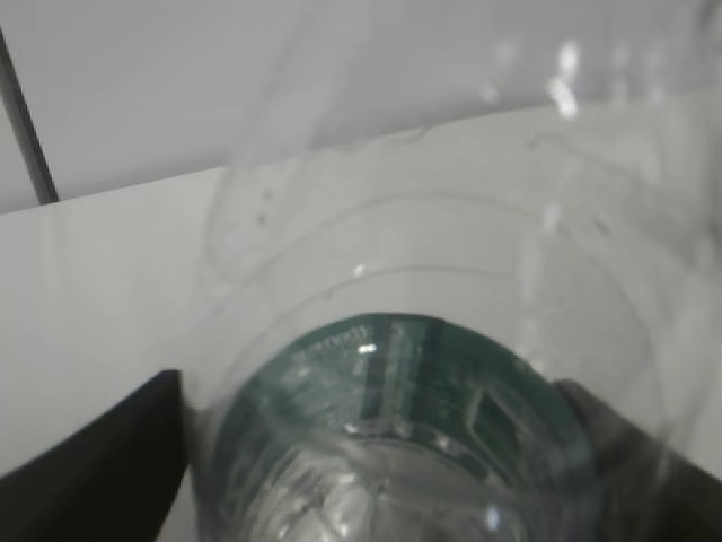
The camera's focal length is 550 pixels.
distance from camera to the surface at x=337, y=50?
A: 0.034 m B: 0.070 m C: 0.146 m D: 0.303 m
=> D: 0.303 m
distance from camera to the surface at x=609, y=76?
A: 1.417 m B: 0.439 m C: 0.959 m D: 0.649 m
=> B: 0.439 m
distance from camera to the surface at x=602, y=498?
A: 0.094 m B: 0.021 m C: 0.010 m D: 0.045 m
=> A: 0.094 m
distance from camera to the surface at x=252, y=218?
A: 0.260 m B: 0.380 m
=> A: 0.260 m
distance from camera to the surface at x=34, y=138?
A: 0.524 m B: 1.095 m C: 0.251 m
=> C: 0.251 m
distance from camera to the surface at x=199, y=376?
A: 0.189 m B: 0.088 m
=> A: 0.189 m
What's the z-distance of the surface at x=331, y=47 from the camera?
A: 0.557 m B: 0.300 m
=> B: 0.300 m
